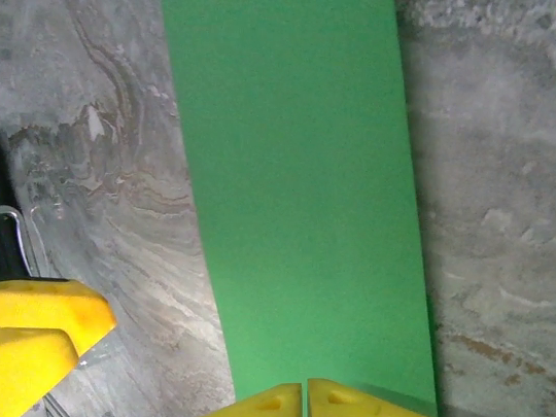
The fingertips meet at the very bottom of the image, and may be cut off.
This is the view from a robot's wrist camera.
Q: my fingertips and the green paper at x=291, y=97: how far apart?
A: Approximately 7.7 centimeters
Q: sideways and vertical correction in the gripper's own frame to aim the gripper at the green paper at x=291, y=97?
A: Left 0.3 centimeters, up 6.2 centimeters
